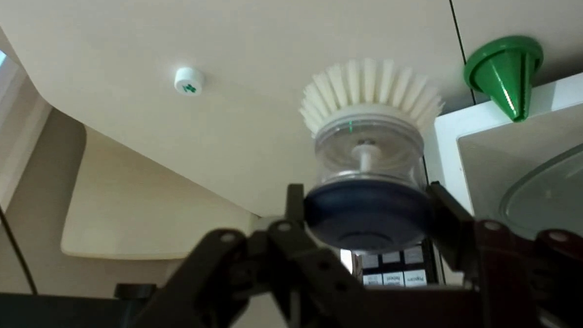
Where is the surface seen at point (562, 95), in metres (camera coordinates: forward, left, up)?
(0.335, -0.258, 0.065)

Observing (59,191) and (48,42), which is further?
(59,191)

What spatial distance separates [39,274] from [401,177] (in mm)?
976

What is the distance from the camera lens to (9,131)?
2.943ft

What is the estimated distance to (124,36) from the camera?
1.145ft

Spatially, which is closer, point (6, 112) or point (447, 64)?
point (447, 64)

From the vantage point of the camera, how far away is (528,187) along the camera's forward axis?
403 mm

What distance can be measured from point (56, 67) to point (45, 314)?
0.25 m

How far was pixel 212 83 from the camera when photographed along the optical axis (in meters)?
0.40

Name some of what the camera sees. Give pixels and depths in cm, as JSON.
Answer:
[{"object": "apparent white shaker", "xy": [368, 153], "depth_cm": 15.3}]

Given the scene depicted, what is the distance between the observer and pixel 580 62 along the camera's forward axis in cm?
35.6

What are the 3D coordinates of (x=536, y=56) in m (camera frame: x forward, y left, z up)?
(0.331, -0.230, 0.101)

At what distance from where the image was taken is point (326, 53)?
0.36 meters

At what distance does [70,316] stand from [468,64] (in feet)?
1.36

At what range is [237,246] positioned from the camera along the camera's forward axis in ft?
0.36

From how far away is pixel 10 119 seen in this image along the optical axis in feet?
2.96

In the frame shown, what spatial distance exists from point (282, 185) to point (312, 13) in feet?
1.19

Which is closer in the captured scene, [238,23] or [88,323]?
[88,323]
